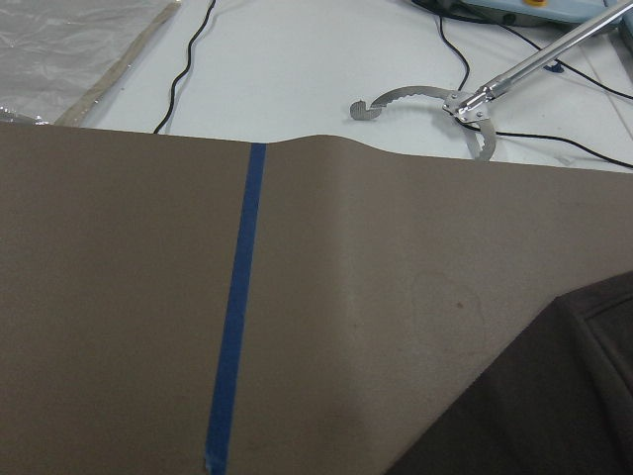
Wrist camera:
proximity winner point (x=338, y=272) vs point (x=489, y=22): point (x=338, y=272)
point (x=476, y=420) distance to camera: 219 mm
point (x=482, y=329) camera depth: 248 mm
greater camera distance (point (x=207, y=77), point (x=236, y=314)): point (x=207, y=77)
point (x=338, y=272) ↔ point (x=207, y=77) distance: 359 mm
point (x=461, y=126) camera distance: 507 mm
